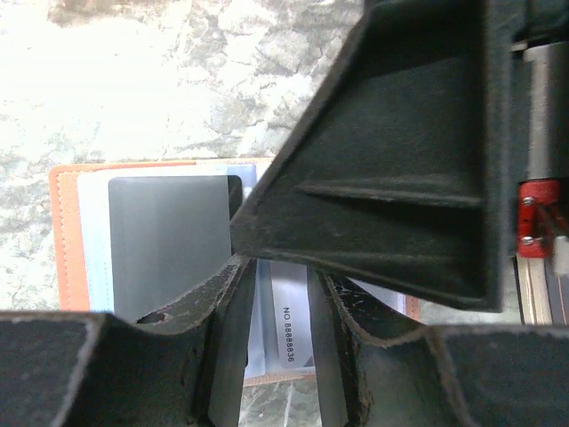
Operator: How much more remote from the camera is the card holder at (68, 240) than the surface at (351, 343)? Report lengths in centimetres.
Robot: 7.7 centimetres
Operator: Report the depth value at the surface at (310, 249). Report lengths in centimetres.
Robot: 10.2 centimetres
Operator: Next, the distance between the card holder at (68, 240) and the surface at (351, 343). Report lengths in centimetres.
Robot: 13.1 centimetres
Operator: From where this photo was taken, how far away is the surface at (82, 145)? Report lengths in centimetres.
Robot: 14.8 centimetres
